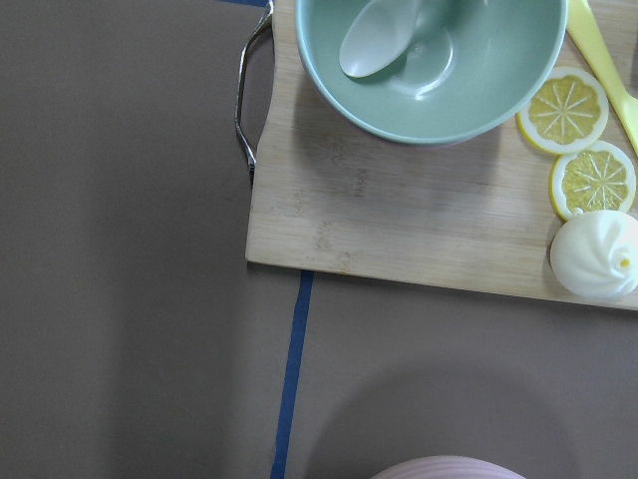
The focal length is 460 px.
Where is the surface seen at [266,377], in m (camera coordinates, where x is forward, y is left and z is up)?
(0.327, 0.038, -0.099)

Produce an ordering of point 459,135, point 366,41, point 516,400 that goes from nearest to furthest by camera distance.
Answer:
point 459,135, point 366,41, point 516,400

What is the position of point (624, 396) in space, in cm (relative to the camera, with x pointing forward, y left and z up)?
(32.7, -21.7, -11.3)

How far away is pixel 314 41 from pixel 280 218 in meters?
0.113

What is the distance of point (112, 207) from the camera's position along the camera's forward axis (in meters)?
0.319

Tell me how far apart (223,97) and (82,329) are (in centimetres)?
19.1

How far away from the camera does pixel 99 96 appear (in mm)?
314

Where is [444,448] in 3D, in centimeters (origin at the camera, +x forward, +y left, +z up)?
(33.0, -8.9, -15.1)

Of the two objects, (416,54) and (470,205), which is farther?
(470,205)

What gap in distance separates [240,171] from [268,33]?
94 millimetres

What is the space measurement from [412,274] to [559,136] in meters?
0.134

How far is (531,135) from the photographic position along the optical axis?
30.6cm

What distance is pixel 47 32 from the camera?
31.2cm

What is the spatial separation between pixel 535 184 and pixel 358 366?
0.174m

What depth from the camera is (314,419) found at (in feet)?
1.079

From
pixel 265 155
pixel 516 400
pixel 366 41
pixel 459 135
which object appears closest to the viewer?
pixel 459 135

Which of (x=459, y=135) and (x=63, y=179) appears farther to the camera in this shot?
(x=63, y=179)

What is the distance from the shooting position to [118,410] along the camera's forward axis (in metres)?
0.329

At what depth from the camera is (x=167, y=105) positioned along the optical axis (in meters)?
0.314

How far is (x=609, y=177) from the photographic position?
0.308m

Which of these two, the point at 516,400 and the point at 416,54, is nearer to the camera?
the point at 416,54

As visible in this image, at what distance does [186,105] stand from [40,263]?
0.151 m

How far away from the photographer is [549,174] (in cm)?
31.0
